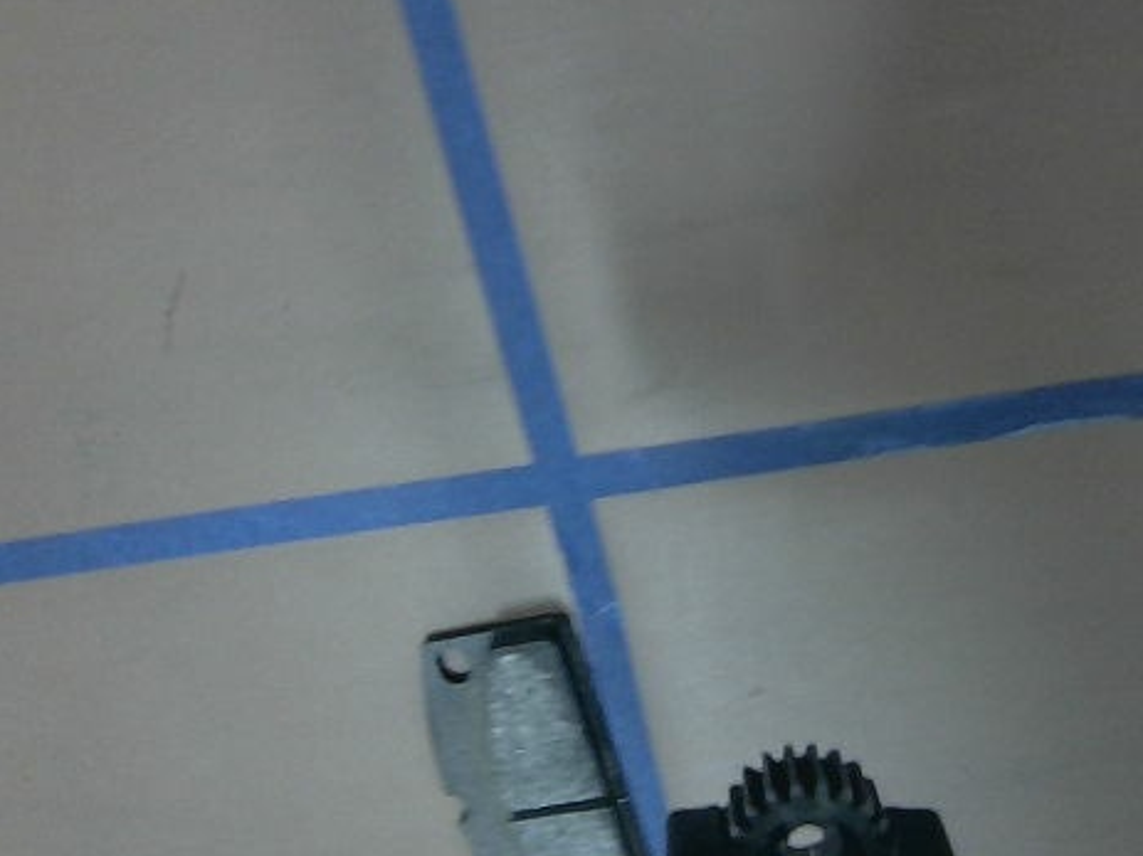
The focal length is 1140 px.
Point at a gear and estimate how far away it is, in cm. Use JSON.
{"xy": [793, 852], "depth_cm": 15.4}
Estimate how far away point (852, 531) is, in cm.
24.9
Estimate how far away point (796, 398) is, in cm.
23.9
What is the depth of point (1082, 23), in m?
0.21
